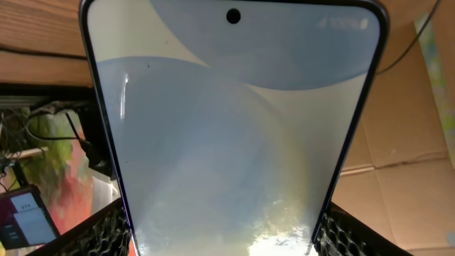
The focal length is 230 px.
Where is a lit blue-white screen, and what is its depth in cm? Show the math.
Pixel: (231, 128)
Edge pixels: (104, 128), (355, 128)
Apparent span = 355 - 104 = 251 px
Real span ≈ 7.4 cm
Depth = focal length · real span / apparent span = 230 · 7.4 / 251 = 6.8 cm
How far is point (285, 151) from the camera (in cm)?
7.1
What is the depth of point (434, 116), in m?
0.733
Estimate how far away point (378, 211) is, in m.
0.815
